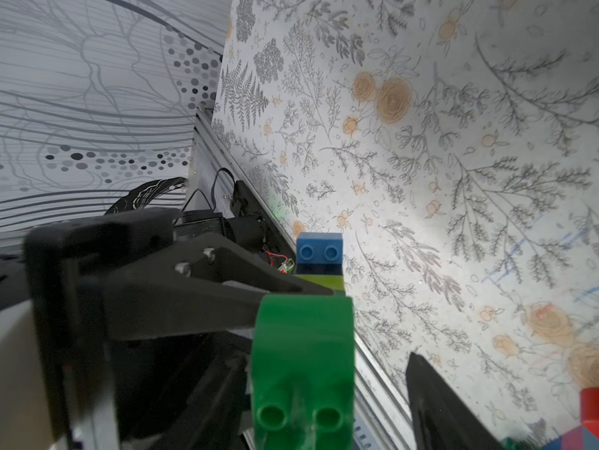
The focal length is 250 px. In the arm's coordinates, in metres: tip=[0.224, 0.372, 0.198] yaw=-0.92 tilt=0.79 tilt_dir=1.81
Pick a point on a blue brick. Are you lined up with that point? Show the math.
Blue brick: pixel (318, 246)
Going straight down, the gripper lands at: (466, 257)
Gap right in the image ≈ -0.047 m
Gap up in the image ≈ 0.029 m
Image right, in the arm's axes = (cos(yaw), sin(yaw)) = (cos(-0.92), sin(-0.92)) = (0.606, -0.796)
Image up, in the arm's axes = (-sin(yaw), cos(yaw)) = (0.796, 0.606)
Move = gap right × image right + gap up × image up = -0.047 × (0.606, -0.796) + 0.029 × (0.796, 0.606) = (-0.005, 0.055) m
Goal = tip + move = (0.224, 0.372) + (-0.005, 0.055) = (0.219, 0.427) m
Distance to move = √((-0.005)² + 0.055²) = 0.055 m
Lined up (within 0.02 m)? 0.055 ≥ 0.02, so no
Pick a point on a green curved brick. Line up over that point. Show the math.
Green curved brick: pixel (311, 355)
Going straight down, the gripper lands at: (466, 257)
Gap right in the image ≈ 0.011 m (measured parallel to the ground, though from here the point appears left of the landing spot)
Gap up in the image ≈ 0.022 m (measured parallel to the ground, though from here the point appears below the landing spot)
Image right, in the arm's axes = (cos(yaw), sin(yaw)) = (cos(-0.92), sin(-0.92)) = (0.606, -0.796)
Image up, in the arm's axes = (-sin(yaw), cos(yaw)) = (0.796, 0.606)
Move = gap right × image right + gap up × image up = 0.011 × (0.606, -0.796) + 0.022 × (0.796, 0.606) = (0.024, 0.005) m
Goal = tip + move = (0.224, 0.372) + (0.024, 0.005) = (0.248, 0.377) m
Distance to move = √(0.024² + 0.005²) = 0.025 m
Already lined up (within 0.02 m)? 0.025 ≥ 0.02, so no
